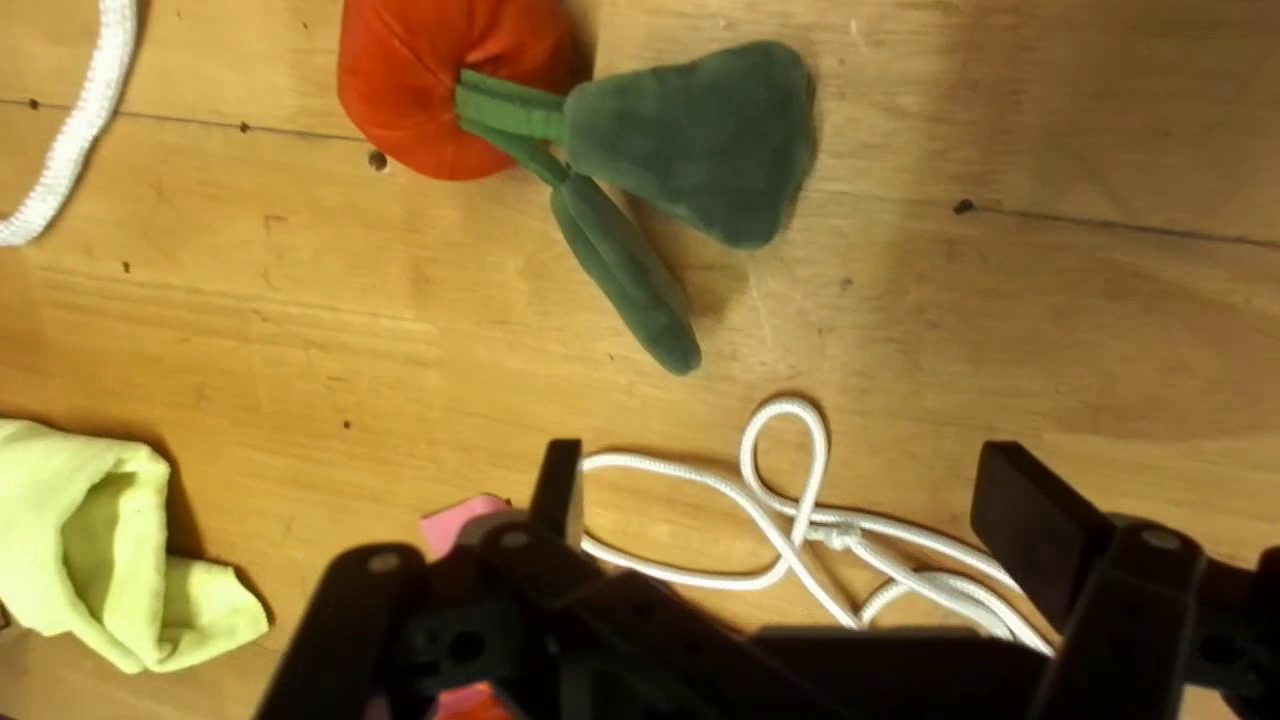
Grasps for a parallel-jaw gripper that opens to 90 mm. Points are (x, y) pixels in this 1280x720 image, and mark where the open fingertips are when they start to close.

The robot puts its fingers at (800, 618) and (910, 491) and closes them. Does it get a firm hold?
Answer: Yes

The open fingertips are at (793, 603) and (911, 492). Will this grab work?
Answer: Yes

